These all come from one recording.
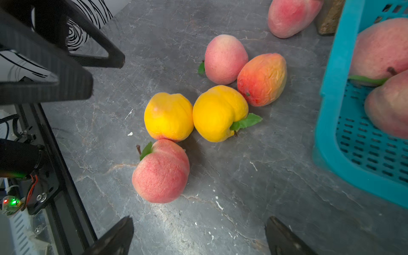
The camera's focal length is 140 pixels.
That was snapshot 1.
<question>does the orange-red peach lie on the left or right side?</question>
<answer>right</answer>
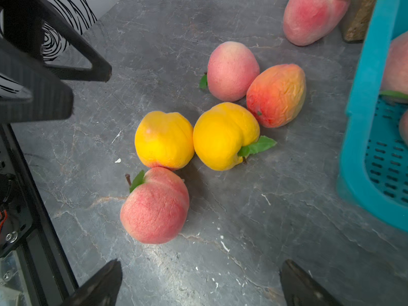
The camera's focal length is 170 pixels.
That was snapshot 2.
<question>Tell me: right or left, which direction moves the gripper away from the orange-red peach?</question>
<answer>left</answer>
